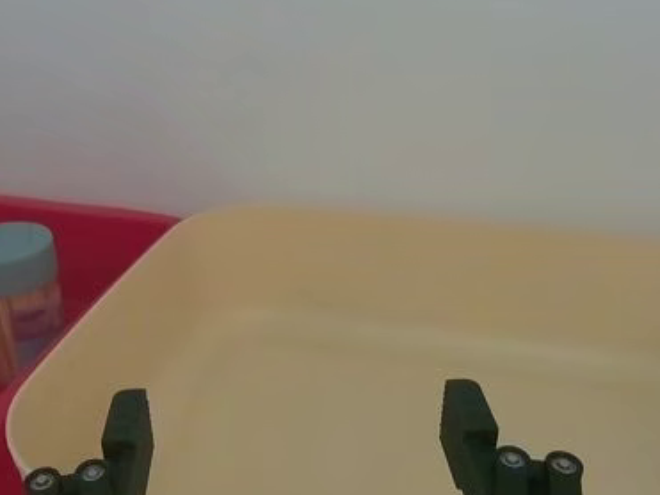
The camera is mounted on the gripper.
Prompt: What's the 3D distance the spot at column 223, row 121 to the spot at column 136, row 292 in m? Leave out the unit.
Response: 0.128

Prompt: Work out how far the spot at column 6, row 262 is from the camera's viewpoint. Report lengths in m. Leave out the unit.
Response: 0.336

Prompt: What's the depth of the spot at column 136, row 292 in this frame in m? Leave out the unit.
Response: 0.342

